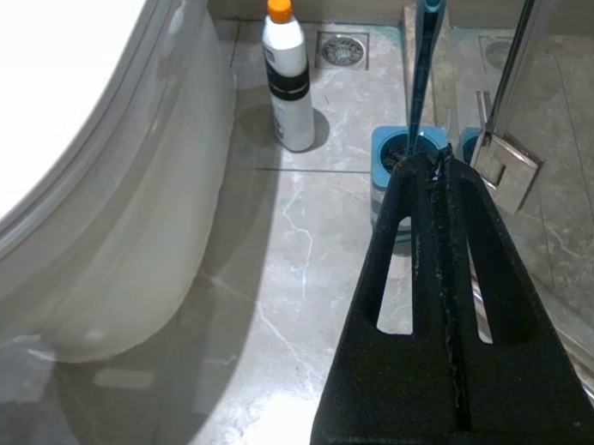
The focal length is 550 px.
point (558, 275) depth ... 0.560 m
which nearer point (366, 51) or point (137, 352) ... point (137, 352)
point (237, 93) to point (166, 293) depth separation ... 0.207 m
